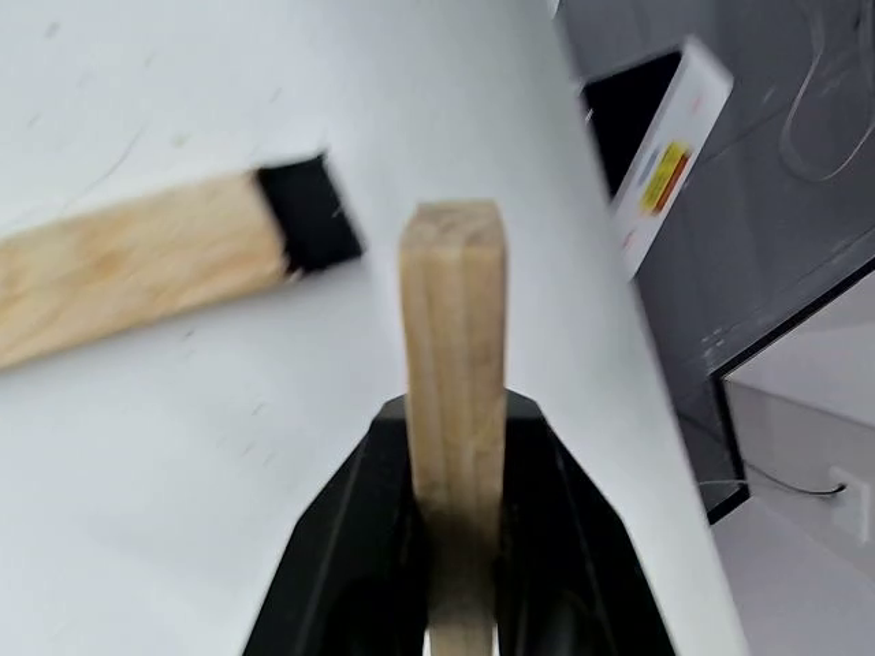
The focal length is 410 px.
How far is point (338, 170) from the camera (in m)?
0.155
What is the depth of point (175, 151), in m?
0.140
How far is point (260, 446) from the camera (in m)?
0.186
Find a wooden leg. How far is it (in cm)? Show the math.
Location: (457, 362)
Edge pixels: (408, 428), (503, 428)
Apparent span = 503 − 408 = 95 px
Real span ≈ 1.3 cm
Depth = focal length × real span ÷ apparent span = 410 × 1.3 ÷ 95 = 5.6 cm
